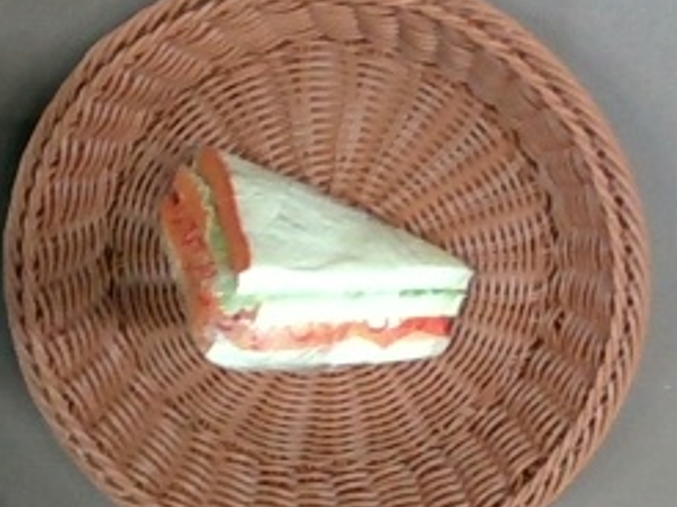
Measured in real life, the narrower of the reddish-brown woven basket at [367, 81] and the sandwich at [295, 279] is the sandwich.
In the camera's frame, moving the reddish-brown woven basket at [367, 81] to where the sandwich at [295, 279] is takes 26mm left, 87mm down and 88mm back.
